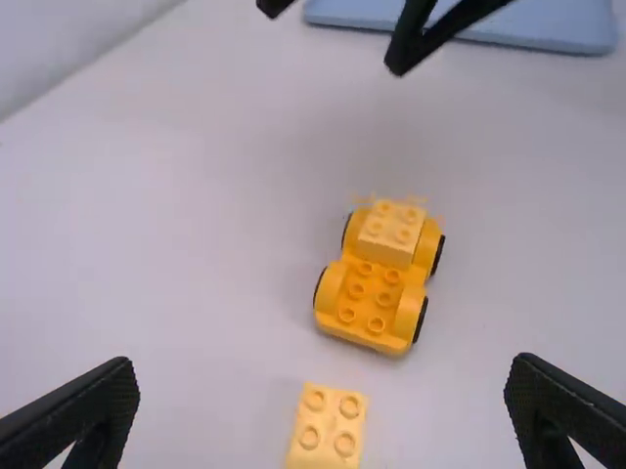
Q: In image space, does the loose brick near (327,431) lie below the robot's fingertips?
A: yes
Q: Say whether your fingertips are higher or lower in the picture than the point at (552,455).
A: higher
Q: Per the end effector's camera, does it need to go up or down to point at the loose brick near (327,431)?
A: down
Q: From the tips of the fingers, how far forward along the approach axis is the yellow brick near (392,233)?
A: 12 cm
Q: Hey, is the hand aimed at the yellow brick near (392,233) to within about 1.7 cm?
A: no
